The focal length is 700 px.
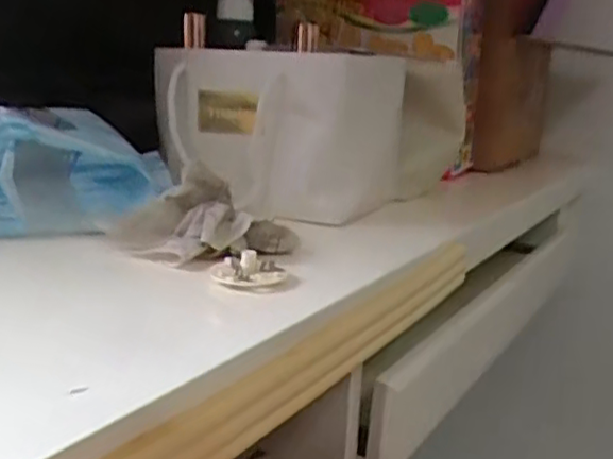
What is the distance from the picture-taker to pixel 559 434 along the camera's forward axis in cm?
109.1

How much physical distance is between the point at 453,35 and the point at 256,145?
0.415 meters

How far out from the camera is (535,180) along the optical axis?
104.3 centimetres

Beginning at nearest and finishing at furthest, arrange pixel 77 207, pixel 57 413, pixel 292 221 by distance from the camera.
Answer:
pixel 57 413
pixel 77 207
pixel 292 221

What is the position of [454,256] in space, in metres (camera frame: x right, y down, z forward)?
(0.111, 0.020, 0.532)

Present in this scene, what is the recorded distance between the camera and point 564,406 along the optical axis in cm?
106.5

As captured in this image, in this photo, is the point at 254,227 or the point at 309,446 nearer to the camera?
the point at 254,227

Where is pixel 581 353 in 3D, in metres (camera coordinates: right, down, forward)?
(0.392, 0.176, 1.001)

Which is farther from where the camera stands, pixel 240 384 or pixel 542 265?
pixel 542 265

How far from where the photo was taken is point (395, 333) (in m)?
0.449

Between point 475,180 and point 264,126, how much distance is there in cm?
40.5

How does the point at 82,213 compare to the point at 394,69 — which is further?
the point at 394,69

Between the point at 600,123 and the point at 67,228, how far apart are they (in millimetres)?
811

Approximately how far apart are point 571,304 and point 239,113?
610mm

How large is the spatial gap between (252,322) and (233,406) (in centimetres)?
9.1

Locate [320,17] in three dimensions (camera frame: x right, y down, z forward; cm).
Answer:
(1.7, -26.5, 88.2)

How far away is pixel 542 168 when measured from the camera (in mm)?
1056

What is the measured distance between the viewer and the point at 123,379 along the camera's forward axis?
0.391 m

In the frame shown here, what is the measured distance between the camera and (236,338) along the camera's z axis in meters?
0.392

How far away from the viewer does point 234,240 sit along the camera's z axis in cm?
44.2

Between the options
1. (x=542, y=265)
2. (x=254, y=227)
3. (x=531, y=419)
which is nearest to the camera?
(x=254, y=227)

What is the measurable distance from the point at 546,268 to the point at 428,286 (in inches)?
18.49

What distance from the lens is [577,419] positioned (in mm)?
1067
